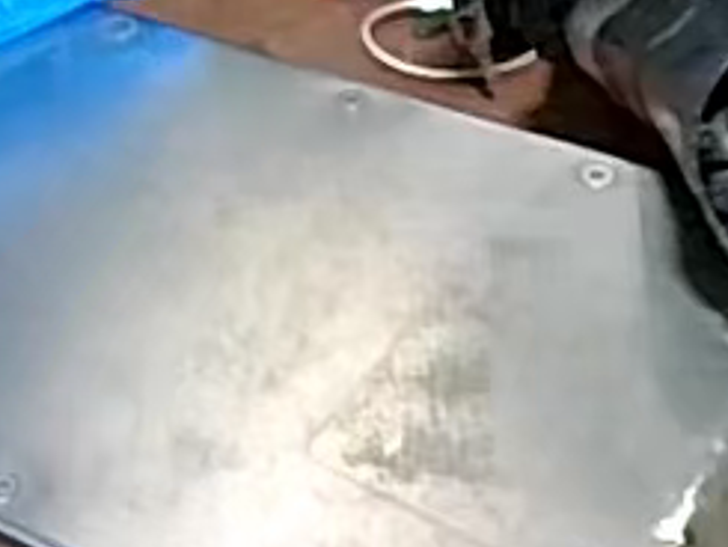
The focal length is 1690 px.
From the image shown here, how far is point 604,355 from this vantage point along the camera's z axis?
49.2 centimetres

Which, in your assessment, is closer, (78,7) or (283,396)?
(283,396)

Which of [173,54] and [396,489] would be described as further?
[173,54]

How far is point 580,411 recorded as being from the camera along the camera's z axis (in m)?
0.475

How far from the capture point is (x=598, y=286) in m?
0.513

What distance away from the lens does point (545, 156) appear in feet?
1.828

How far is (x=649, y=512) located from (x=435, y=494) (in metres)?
0.055

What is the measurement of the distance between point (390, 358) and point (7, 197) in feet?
0.633

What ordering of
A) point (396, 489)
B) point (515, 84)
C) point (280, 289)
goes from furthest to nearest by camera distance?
point (515, 84) > point (280, 289) > point (396, 489)

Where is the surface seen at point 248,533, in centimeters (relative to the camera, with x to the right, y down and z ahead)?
(-3.1, 6.9, 45.5)

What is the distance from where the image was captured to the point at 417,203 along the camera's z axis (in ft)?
1.792

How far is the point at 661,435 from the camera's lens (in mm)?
470

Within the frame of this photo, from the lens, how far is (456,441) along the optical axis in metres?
0.470

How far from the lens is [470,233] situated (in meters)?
0.533

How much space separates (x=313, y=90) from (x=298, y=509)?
0.594 ft

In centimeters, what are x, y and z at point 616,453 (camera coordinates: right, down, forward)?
(6.6, 4.7, 46.4)

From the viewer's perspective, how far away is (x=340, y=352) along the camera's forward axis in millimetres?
498

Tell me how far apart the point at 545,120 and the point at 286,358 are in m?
0.372

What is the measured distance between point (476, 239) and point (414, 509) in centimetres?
10.8

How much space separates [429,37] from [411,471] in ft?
1.545

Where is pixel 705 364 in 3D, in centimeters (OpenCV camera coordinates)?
(9.4, 2.5, 48.8)

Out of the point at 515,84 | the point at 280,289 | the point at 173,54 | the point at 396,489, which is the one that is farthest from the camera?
the point at 515,84
